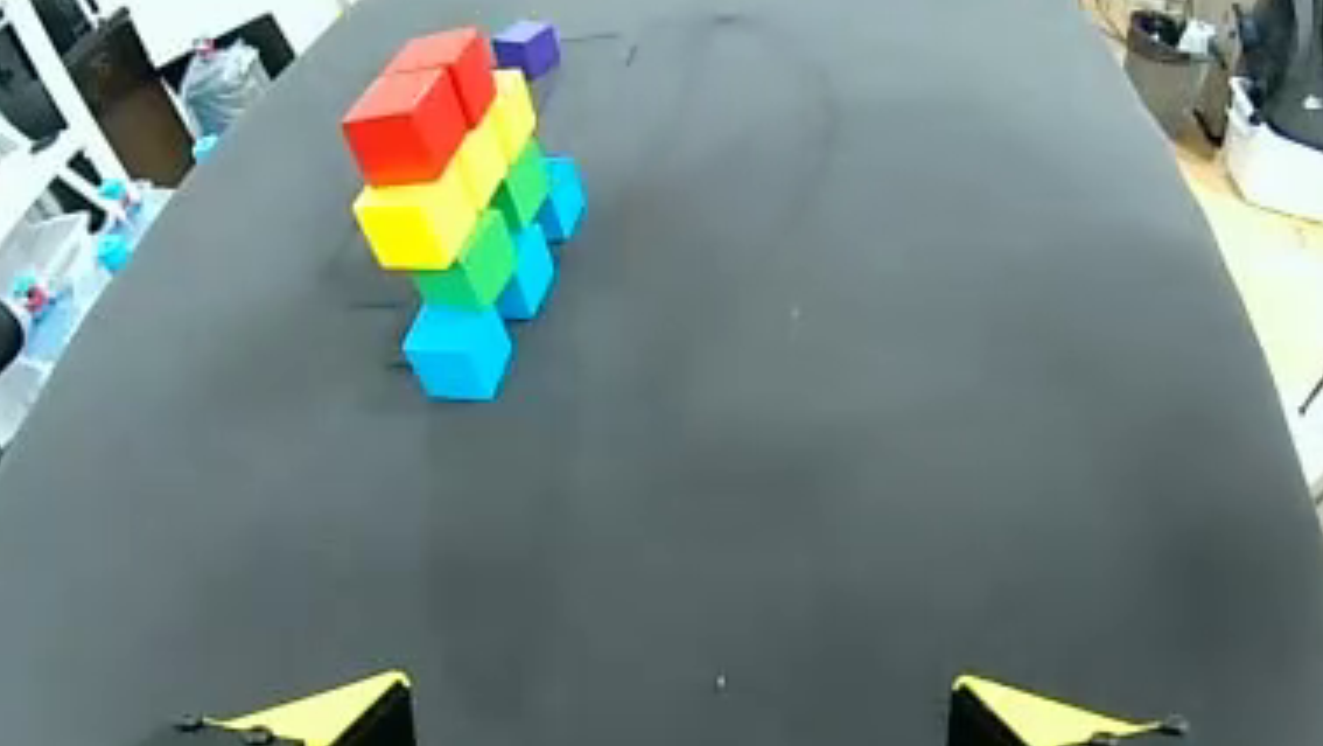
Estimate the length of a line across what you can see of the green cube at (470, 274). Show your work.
Actual size ~ 3.9 cm
Opposite edges: (439, 303), (512, 237)
Apparent size = sqrt((512 - 439)**2 + (303 - 237)**2) = 98 px
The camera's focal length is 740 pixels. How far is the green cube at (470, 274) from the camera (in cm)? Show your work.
Depth = focal length * actual size / apparent size = 740 * 3.9 / 98 = 29.4 cm
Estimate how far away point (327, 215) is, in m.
0.392
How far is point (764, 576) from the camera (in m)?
0.237
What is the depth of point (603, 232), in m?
0.345
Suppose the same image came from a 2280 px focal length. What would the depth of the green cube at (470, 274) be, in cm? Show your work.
Depth = focal length * actual size / apparent size = 2280 * 3.9 / 98 = 90.7 cm
